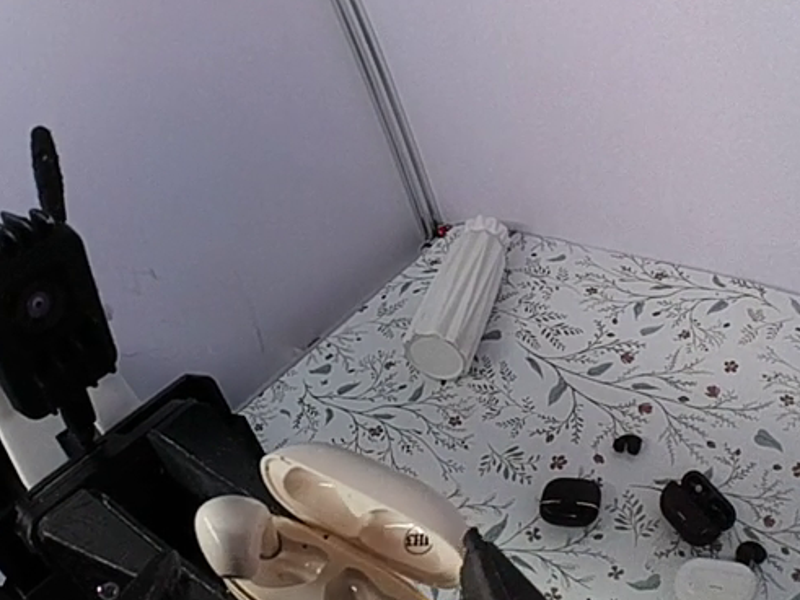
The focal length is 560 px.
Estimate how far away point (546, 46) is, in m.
0.579
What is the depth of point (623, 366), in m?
0.528
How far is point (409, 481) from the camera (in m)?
0.110
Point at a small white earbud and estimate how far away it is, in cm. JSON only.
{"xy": [235, 527], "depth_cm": 10.1}
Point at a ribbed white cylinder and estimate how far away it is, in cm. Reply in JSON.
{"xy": [452, 317], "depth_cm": 60.0}
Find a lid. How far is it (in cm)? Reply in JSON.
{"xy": [339, 491], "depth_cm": 11.1}
